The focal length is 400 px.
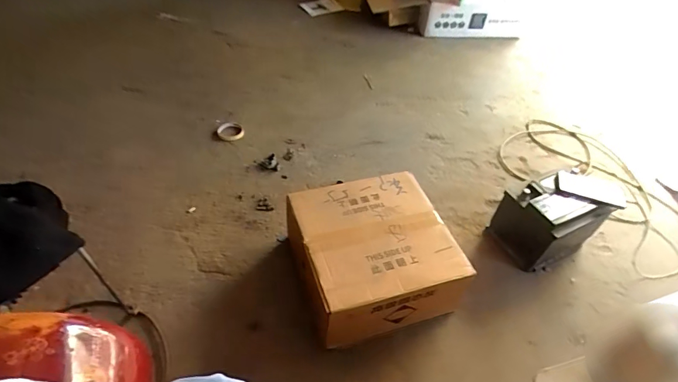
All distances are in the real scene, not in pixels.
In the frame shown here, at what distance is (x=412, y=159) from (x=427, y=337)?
56.8 cm

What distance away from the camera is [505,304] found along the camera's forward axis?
0.964 meters

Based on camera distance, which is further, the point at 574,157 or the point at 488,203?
the point at 574,157

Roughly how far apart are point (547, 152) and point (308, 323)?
974 millimetres

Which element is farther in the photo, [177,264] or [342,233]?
[177,264]

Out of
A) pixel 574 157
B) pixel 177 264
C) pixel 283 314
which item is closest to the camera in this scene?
pixel 283 314

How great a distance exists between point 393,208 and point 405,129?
606mm

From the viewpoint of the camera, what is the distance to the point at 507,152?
1.302 metres

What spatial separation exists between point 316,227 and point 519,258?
1.745ft

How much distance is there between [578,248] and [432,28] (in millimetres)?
956

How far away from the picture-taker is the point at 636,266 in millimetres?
1026

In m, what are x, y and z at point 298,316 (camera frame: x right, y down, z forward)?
(-0.085, 0.265, 0.847)

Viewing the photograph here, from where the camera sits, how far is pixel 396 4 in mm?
1425

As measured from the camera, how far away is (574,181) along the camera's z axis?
94.9 cm

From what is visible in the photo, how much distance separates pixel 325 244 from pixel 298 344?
22.5cm

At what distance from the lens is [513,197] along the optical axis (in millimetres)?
972

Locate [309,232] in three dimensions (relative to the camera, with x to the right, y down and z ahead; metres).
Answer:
(-0.064, 0.090, 0.861)

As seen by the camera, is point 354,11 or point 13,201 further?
point 354,11

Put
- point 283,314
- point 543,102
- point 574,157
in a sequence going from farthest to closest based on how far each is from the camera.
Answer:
point 543,102, point 574,157, point 283,314

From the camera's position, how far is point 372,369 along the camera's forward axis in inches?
33.03

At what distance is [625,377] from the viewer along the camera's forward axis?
40.1 cm

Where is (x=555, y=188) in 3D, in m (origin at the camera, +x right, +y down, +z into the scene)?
(0.520, -0.006, 0.960)

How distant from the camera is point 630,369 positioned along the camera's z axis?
40.1 cm
